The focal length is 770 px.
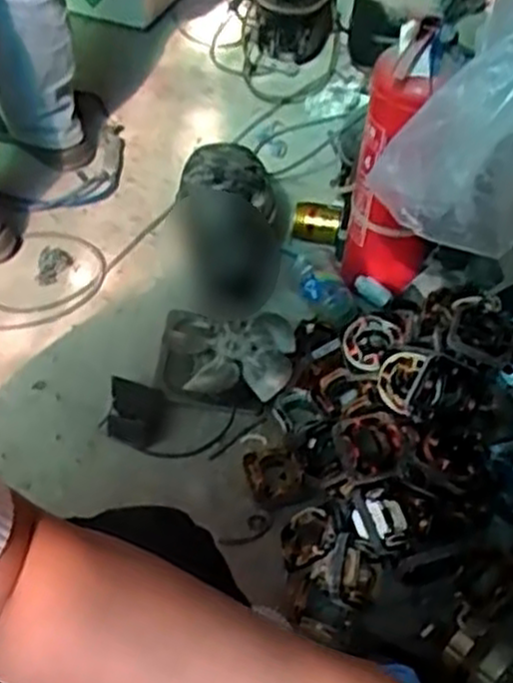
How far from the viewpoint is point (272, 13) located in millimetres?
1579

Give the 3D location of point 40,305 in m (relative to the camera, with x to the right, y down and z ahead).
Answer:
(-0.332, -0.052, 1.206)

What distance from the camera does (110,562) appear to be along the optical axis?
1.177ft

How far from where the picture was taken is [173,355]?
1068mm

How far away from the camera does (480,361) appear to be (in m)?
0.965

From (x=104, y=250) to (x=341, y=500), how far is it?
0.603 m

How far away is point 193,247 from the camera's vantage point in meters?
1.310

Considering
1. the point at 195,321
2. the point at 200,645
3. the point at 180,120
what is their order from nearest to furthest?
1. the point at 200,645
2. the point at 195,321
3. the point at 180,120

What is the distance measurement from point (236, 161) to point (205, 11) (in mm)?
735

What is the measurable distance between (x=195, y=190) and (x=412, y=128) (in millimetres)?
581

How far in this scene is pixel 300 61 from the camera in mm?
1644

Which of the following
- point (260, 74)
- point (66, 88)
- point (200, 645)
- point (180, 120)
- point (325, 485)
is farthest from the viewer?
point (260, 74)

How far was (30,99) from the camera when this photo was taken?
1.307 m

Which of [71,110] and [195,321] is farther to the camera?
[71,110]

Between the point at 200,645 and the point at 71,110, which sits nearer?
the point at 200,645

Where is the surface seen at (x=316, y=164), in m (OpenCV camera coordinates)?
(0.111, -0.321, 1.466)

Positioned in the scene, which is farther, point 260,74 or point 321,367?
point 260,74

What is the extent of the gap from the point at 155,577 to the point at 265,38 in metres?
1.472

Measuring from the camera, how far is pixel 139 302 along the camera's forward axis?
3.942 ft

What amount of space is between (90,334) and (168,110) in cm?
55.7

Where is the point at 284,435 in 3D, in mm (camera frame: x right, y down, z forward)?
(39, 129, 1044)

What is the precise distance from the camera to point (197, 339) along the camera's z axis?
1080mm

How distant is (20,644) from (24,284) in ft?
3.081
